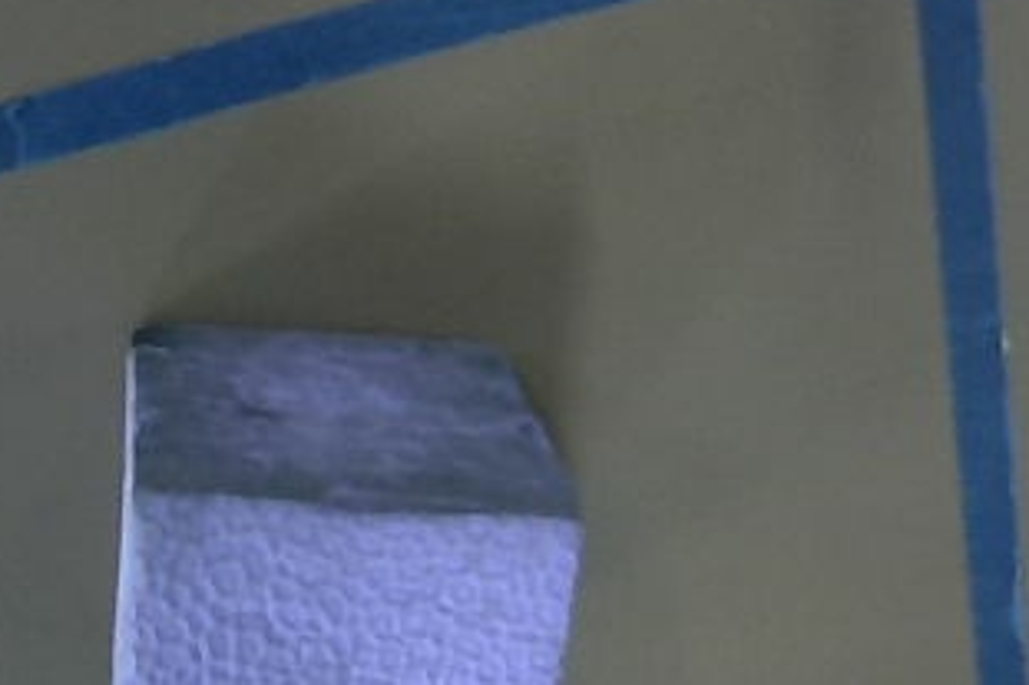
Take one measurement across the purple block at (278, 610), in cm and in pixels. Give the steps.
Actual size: about 5.7 cm
Opposite edges: (117, 602), (570, 625)
Size in pixels = sqrt((570 - 117)^2 + (625 - 602)^2) = 454 px
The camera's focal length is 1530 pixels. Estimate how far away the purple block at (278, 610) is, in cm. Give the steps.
Depth = focal length * actual size / size in pixels = 1530 * 5.7 / 454 = 19.2 cm
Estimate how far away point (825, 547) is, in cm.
26.7
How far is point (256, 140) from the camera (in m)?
0.230
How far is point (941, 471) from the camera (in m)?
0.263
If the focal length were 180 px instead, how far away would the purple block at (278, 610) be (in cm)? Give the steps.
Depth = focal length * actual size / size in pixels = 180 * 5.7 / 454 = 2.3 cm
